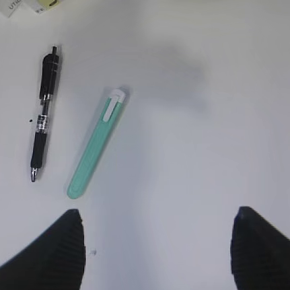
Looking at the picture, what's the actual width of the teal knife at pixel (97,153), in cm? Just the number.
1.8
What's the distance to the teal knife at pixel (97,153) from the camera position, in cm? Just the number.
35.2
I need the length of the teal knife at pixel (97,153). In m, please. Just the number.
0.128
